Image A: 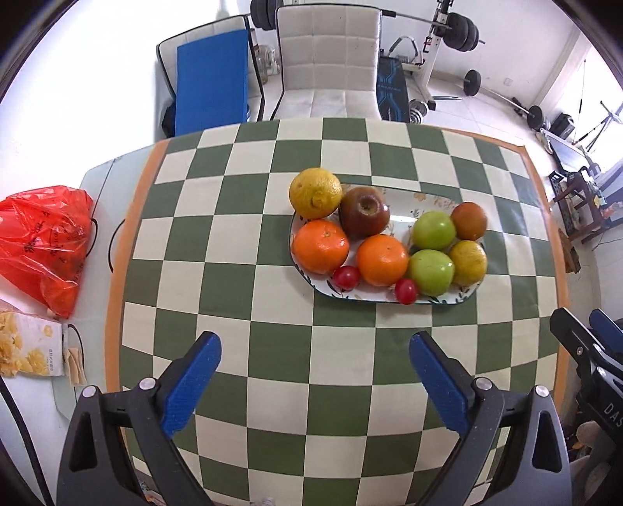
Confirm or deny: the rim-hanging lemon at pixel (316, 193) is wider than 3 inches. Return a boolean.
false
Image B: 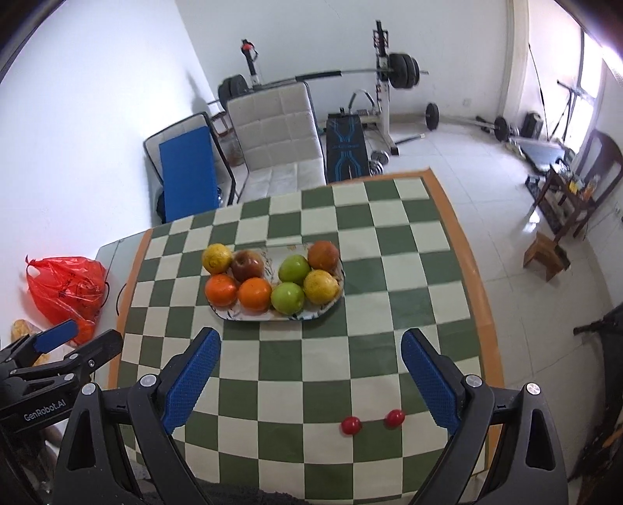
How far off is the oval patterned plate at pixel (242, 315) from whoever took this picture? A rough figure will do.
17 inches
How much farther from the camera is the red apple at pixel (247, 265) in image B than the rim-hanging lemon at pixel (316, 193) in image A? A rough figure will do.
7 inches
